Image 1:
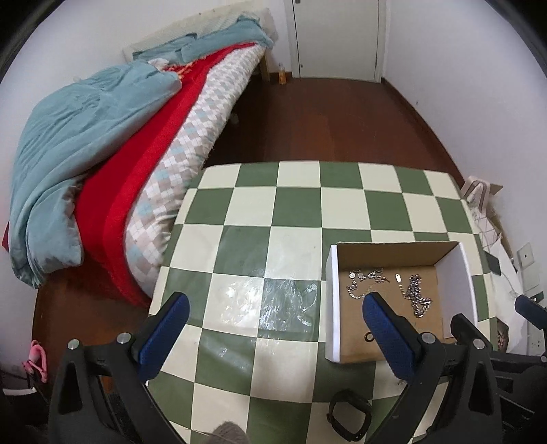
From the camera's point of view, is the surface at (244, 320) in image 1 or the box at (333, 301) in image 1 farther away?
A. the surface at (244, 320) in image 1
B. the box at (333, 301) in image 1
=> A
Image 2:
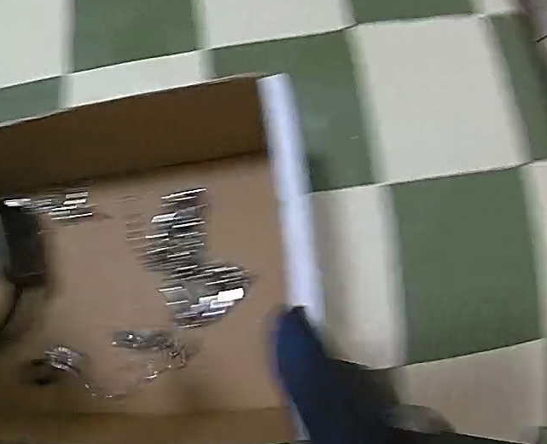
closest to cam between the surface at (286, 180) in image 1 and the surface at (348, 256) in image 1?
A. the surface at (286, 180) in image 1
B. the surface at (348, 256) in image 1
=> B
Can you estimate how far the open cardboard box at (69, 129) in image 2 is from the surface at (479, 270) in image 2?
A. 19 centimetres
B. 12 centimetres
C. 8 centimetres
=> A
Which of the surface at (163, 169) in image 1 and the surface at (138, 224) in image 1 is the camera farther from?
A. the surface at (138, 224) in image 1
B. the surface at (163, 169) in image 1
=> B
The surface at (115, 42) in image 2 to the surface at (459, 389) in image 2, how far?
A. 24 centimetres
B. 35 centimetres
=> A
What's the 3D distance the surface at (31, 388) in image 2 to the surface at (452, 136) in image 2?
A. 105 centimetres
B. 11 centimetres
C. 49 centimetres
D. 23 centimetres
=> D
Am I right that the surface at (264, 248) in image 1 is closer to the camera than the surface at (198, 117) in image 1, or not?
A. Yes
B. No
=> A
